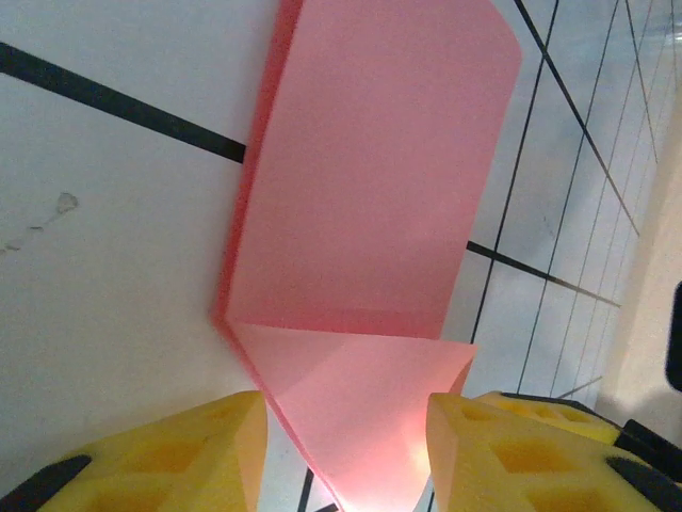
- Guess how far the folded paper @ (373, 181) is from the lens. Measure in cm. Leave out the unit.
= 12.2
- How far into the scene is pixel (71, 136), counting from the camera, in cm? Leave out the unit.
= 6.6
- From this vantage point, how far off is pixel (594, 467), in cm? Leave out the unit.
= 6.1
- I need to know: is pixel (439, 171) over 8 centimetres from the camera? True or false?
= True.
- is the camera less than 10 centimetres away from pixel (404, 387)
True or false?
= False.
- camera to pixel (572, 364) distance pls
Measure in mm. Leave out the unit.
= 403
